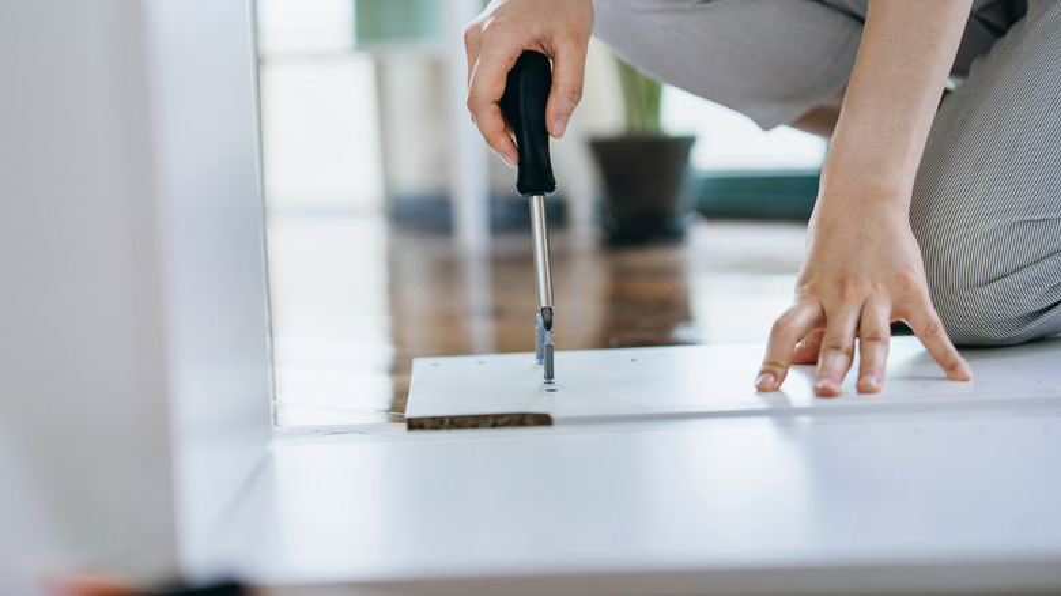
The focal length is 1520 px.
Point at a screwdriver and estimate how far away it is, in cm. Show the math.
Position in the image: (533, 180)
Edges: (525, 52), (550, 384)
Span in pixels = √((550 - 525)² + (384 - 52)²) = 333 px
Physical span ≈ 19.0 cm
Distance = focal length · physical span / span in pixels = 1520 · 19.0 / 333 = 86.7 cm
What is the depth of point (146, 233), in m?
0.604
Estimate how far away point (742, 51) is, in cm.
128.0
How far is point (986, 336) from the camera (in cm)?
100.2
